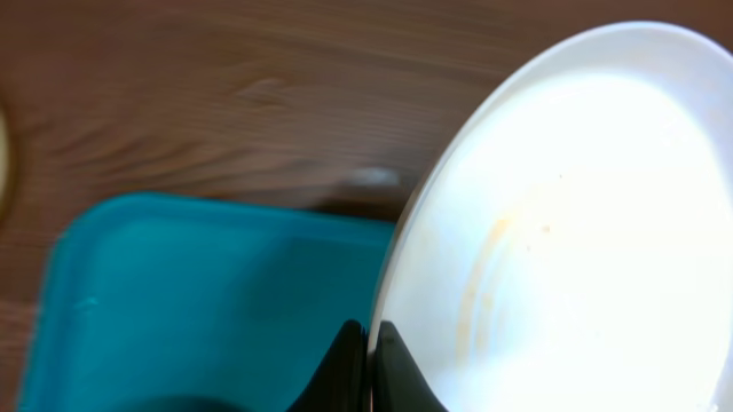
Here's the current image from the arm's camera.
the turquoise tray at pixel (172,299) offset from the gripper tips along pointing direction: 12.5 cm
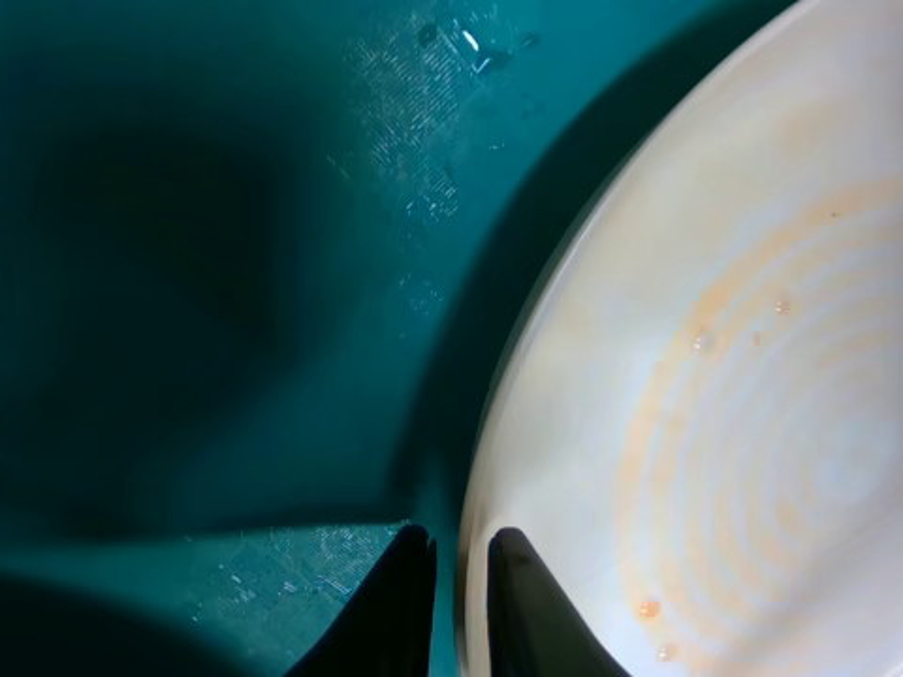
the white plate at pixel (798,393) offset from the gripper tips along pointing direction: 2.8 cm
